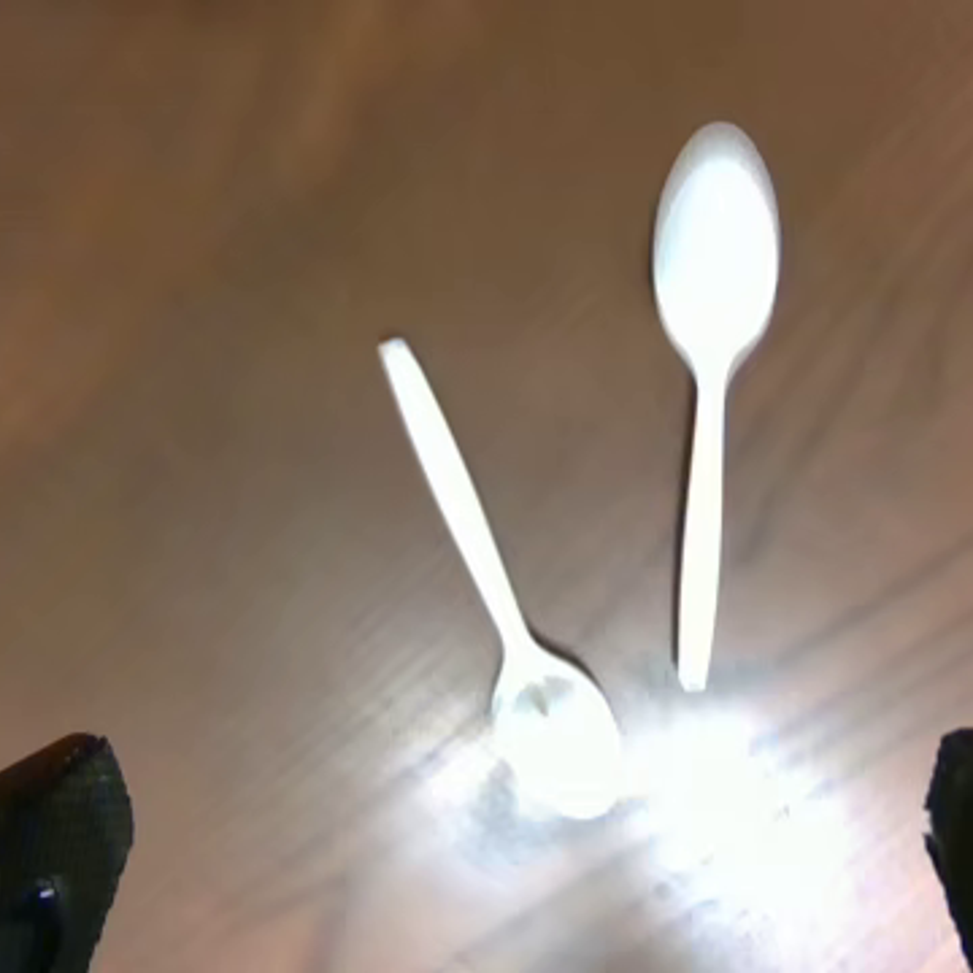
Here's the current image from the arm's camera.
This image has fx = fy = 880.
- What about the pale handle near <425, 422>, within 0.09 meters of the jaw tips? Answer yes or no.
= No.
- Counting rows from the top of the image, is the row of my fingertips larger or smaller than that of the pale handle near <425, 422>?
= Larger.
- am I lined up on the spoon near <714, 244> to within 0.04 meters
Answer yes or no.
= No.
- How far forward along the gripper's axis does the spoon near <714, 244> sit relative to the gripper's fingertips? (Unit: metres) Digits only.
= 0.194
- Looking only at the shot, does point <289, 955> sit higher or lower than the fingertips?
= Lower.
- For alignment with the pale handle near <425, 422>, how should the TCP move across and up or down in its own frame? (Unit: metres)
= 0.027 to the left, then 0.024 down
